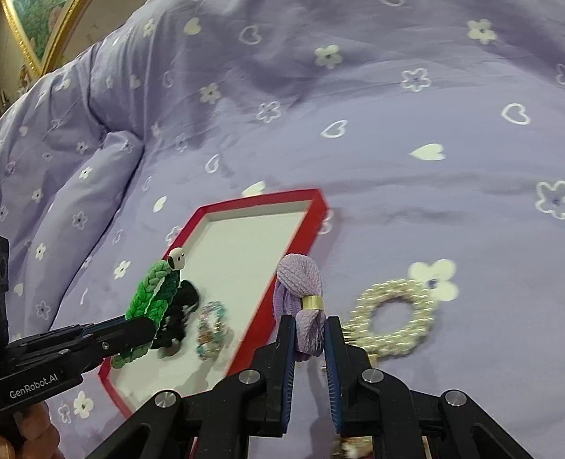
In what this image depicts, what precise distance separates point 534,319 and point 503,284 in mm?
35

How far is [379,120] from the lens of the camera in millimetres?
321

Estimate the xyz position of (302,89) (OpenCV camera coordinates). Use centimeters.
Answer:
(2.9, -23.1, 41.0)

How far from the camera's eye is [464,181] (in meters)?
0.211

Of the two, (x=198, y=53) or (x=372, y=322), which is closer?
(x=372, y=322)

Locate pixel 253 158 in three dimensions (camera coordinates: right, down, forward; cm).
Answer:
(-4.7, -11.3, 42.9)

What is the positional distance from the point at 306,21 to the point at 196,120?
0.951ft

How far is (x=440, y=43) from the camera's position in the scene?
0.284 metres

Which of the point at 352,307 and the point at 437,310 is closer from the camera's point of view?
the point at 437,310

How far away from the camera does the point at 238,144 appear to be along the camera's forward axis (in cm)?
46.0

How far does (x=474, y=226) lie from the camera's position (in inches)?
7.12

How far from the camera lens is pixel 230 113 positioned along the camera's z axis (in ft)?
1.572

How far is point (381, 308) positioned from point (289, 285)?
0.093 m

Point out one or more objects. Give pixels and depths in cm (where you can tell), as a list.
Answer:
- green tie (151, 298)
- pearl ring scrunchie (394, 316)
- tray (255, 330): 20.0 cm
- lilac hair tie (303, 298)

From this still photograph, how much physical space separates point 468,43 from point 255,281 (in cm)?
43.2

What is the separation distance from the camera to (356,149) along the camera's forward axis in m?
0.315

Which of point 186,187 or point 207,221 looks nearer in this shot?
point 207,221

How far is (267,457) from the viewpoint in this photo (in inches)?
5.42
